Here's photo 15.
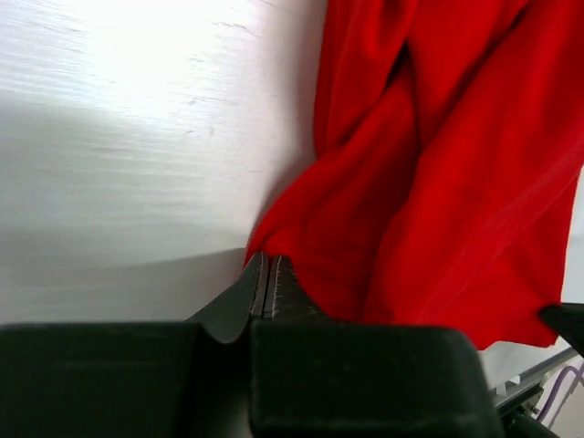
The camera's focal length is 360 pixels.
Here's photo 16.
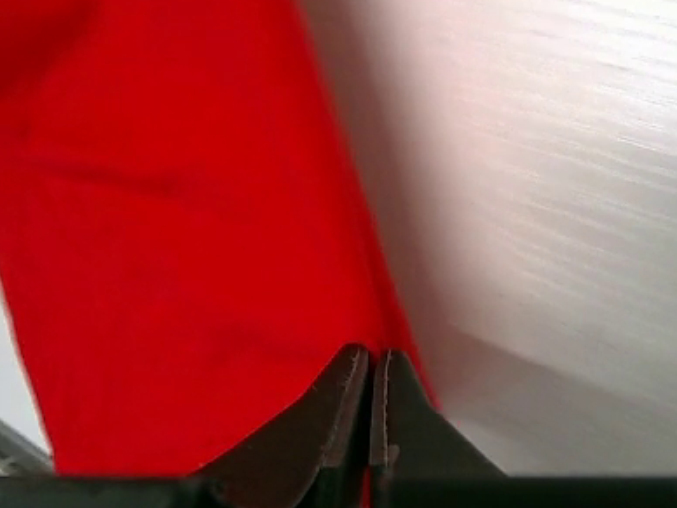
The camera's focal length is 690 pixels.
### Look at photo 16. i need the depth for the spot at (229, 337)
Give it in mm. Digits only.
184

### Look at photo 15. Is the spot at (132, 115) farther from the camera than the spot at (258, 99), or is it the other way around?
spot at (258, 99)

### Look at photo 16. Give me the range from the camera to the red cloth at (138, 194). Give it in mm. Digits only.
184

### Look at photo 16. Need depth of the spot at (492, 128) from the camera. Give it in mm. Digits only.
157

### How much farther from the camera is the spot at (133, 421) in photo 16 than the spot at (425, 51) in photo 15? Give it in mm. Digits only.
93

